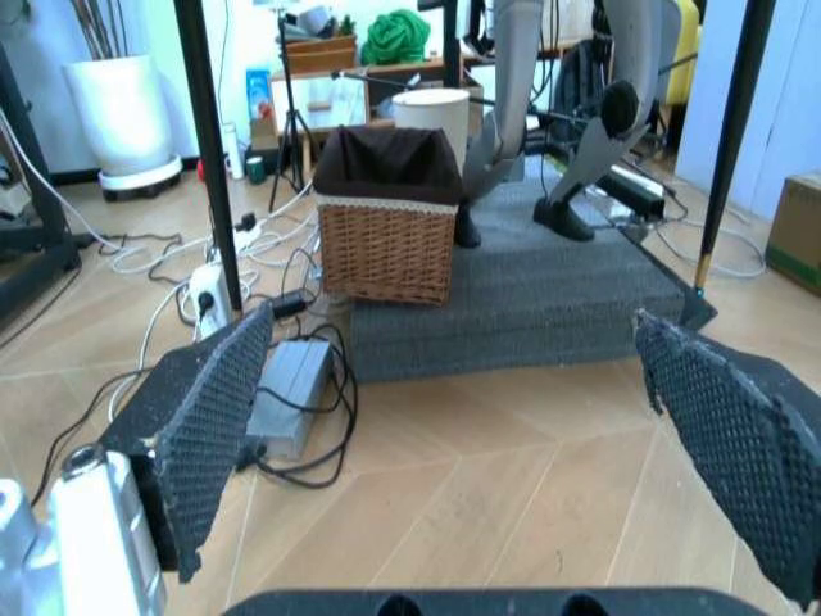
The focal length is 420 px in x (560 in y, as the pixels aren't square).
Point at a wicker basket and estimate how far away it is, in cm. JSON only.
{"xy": [386, 249], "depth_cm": 93.2}
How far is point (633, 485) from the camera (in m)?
0.737
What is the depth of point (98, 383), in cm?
104.4
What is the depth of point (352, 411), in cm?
91.5
